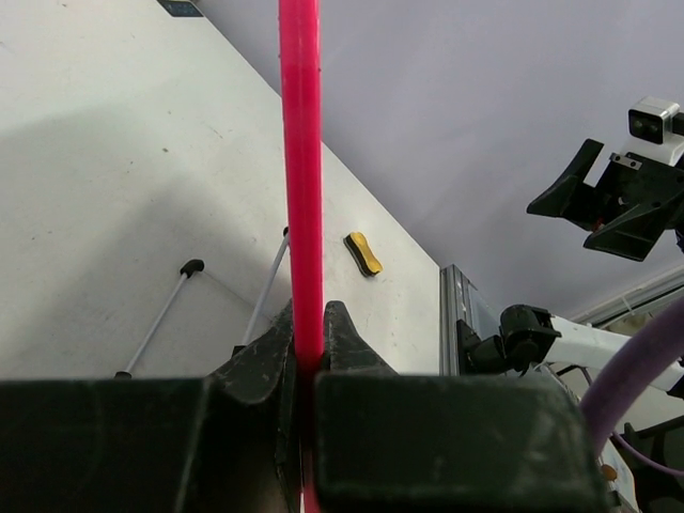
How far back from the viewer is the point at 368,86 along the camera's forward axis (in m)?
0.799

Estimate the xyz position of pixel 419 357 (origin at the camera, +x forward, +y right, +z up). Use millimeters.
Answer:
(620, 126, -143)

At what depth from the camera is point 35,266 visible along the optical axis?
289mm

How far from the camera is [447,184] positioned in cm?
86.5

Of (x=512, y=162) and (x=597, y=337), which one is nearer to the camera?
(x=597, y=337)

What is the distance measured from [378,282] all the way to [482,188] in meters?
0.356

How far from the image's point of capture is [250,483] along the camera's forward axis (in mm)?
60

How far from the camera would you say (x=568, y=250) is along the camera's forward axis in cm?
88.8

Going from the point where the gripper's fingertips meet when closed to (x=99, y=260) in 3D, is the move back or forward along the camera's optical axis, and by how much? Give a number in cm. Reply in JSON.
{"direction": "forward", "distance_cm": 17.9}

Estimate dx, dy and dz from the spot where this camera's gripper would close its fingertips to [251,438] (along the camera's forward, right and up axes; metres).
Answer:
(-0.099, -0.005, -0.005)

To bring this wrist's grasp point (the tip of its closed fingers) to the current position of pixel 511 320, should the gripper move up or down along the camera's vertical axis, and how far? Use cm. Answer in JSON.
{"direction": "down", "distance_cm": 7.9}

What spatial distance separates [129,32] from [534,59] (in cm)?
64.5

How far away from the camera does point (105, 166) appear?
38.5 centimetres

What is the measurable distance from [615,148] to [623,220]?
43.5 centimetres

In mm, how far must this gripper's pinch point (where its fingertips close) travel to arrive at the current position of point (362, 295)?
453

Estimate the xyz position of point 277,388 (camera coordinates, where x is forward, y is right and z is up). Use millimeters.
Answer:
(75, -10, -23)

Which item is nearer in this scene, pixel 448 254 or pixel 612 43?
pixel 612 43

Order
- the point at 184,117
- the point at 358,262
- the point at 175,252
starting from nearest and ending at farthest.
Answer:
the point at 175,252 → the point at 184,117 → the point at 358,262

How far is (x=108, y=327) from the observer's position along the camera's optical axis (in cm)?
30.2

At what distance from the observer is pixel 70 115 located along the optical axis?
38.7 centimetres

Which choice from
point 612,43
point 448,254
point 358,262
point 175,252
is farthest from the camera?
point 448,254

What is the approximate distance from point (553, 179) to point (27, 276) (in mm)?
851

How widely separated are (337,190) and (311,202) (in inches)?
26.39

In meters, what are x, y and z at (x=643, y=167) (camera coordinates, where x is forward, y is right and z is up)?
(0.462, 0.345, 0.104)

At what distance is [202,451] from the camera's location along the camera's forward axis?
0.135 ft
